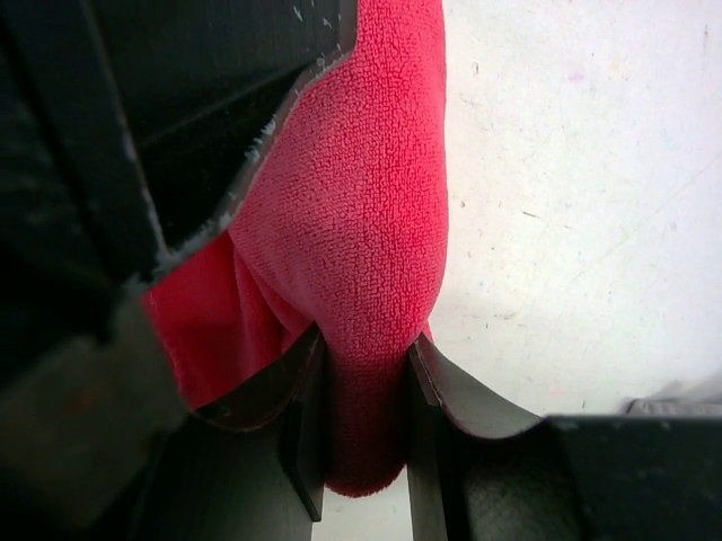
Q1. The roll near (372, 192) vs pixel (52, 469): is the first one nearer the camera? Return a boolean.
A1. False

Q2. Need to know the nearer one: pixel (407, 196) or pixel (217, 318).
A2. Pixel (407, 196)

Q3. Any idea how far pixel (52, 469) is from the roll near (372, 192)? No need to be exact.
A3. Around 9 centimeters

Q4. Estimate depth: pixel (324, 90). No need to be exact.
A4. Around 11 centimeters

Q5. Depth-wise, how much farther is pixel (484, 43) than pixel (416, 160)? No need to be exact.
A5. Around 10 centimeters

